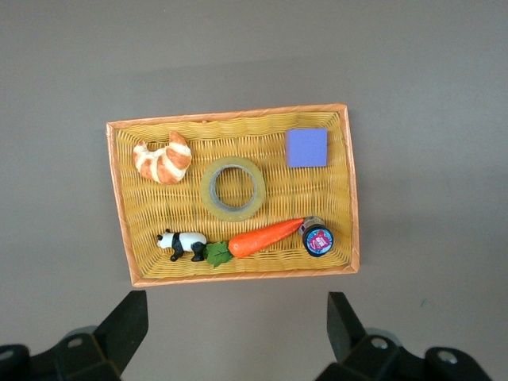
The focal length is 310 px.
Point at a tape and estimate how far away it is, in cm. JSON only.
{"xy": [225, 212], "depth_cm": 52.3}
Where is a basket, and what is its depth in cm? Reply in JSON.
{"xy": [151, 206], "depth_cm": 57.0}
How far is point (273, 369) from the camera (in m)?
0.616
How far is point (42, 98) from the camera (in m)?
0.555
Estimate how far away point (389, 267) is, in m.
0.587
